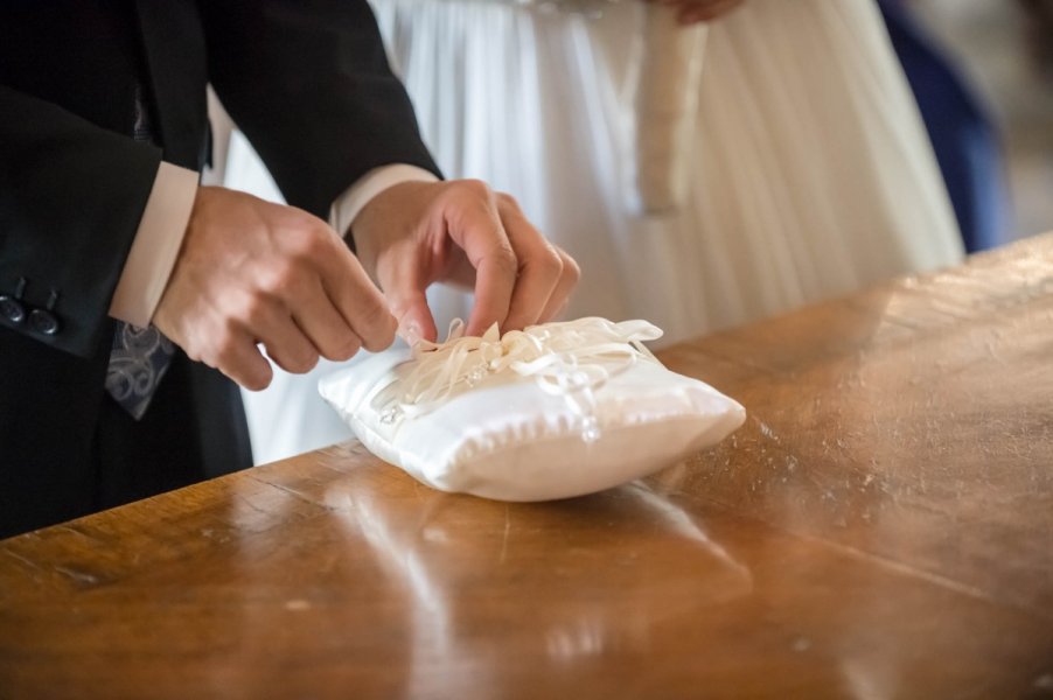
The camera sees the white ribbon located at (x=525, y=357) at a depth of 0.848 m.
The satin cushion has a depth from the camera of 0.784 m.
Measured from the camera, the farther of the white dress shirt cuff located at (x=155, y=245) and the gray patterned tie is the gray patterned tie.
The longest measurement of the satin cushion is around 0.173 m.
